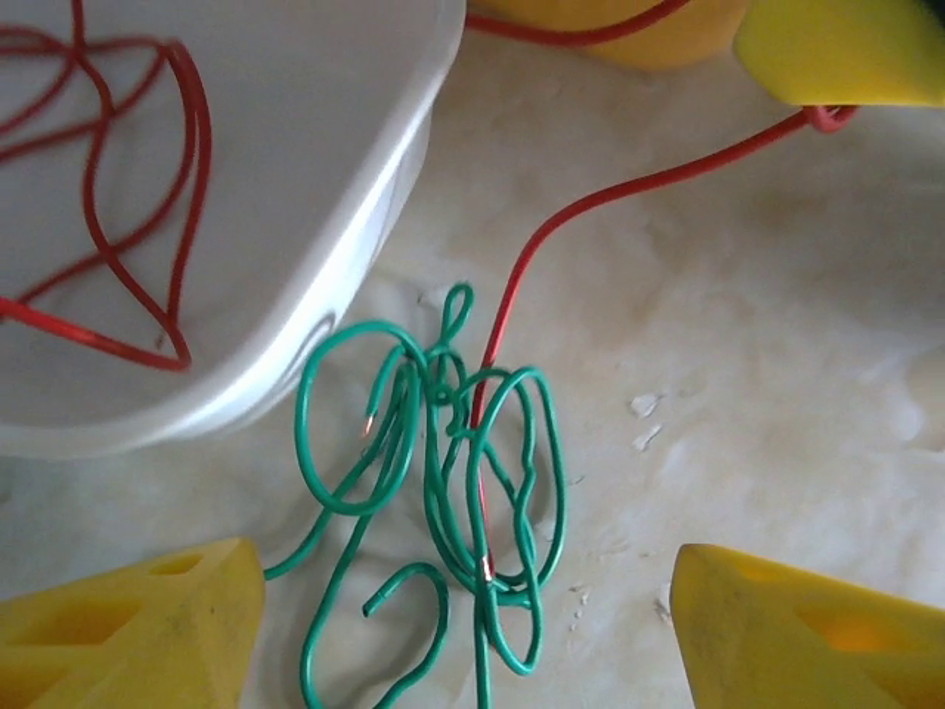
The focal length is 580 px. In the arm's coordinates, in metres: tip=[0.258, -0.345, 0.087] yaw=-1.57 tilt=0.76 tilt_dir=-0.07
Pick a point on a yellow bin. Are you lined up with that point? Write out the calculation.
Yellow bin: pixel (694, 33)
Going straight down, the gripper lands at: (450, 558)
Offset right in the picture ≈ 0.075 m
Offset up in the picture ≈ 0.158 m
Picture right, in the arm's axes = (cos(yaw), sin(yaw)) = (cos(-1.57), sin(-1.57)) = (0.001, -1.000)
Picture up, in the arm's axes = (-sin(yaw), cos(yaw)) = (1.000, 0.001)
Move = offset right * picture right + offset up * picture up = 0.075 * (0.001, -1.000) + 0.158 * (1.000, 0.001) = (0.158, -0.075) m
Goal = tip + move = (0.258, -0.345) + (0.158, -0.075) = (0.416, -0.420) m
Length of the move = sqrt(0.158^2 + (-0.075)^2) = 0.175 m
Lined up (within 0.02 m)? 0.175 >= 0.02, so no
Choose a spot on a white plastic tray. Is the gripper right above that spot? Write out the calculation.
White plastic tray: pixel (322, 87)
Going straight down, the gripper lands at: (450, 558)
Offset right in the picture ≈ -0.045 m
Offset up in the picture ≈ 0.152 m
Picture right, in the arm's axes = (cos(yaw), sin(yaw)) = (cos(-1.57), sin(-1.57)) = (0.001, -1.000)
Picture up, in the arm's axes = (-sin(yaw), cos(yaw)) = (1.000, 0.001)
Move = offset right * picture right + offset up * picture up = -0.045 * (0.001, -1.000) + 0.152 * (1.000, 0.001) = (0.152, 0.045) m
Goal = tip + move = (0.258, -0.345) + (0.152, 0.045) = (0.410, -0.300) m
Length of the move = sqrt(0.152^2 + 0.045^2) = 0.159 m
Lined up (within 0.02 m)? 0.159 >= 0.02, so no
